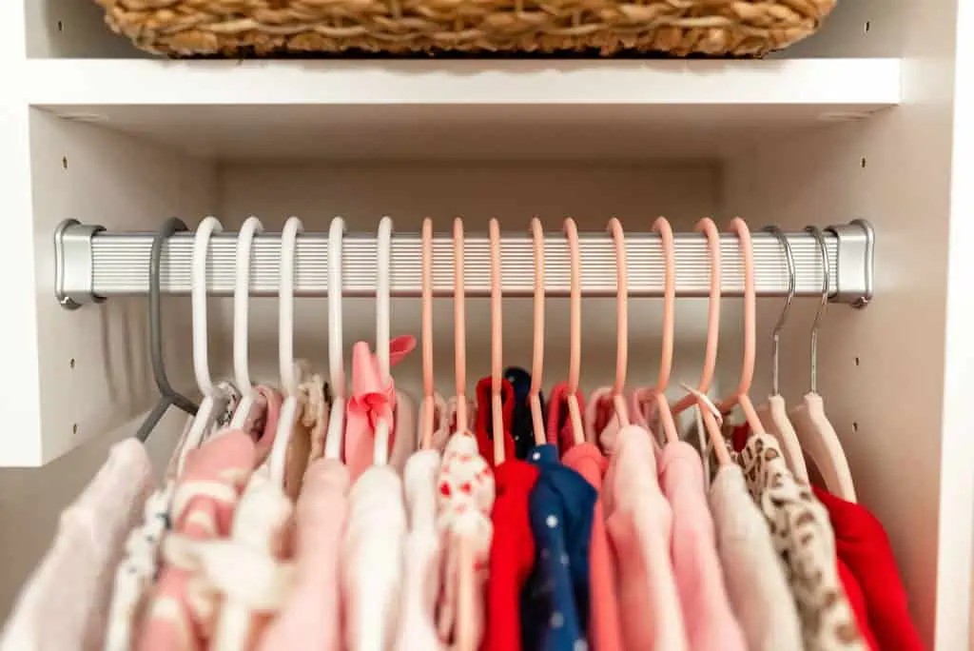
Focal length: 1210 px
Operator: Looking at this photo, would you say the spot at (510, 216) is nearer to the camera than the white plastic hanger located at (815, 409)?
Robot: No.
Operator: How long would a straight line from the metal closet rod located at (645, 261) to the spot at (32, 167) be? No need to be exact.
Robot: 285 millimeters.
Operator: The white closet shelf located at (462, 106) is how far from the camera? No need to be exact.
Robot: 561 millimeters.
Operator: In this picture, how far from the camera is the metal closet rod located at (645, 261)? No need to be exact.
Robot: 578 millimeters.
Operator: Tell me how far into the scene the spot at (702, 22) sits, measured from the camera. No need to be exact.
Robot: 523 millimeters.
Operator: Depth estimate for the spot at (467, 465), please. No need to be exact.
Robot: 531 millimeters.
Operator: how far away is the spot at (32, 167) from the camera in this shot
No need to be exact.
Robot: 544 millimeters.
